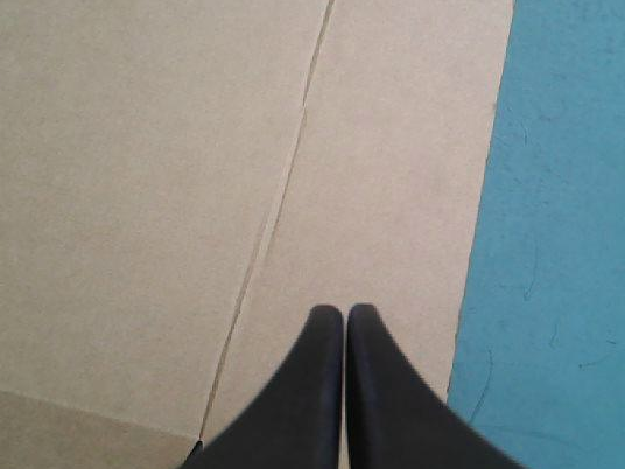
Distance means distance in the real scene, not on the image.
pixel (435, 4) ↔ pixel (114, 139) distance - 192 mm
lens-to-box at pixel (138, 175) distance - 293 mm
sensor-to-pixel (310, 125) distance - 301 mm
the cover at pixel (388, 175) ↔ the box at pixel (138, 175) distance - 127 mm
distance camera to the cover at pixel (388, 175) - 293 mm
pixel (329, 176) distance from pixel (496, 183) - 86 mm
estimated depth of pixel (114, 139) - 297 mm
measured depth of pixel (240, 132) - 300 mm
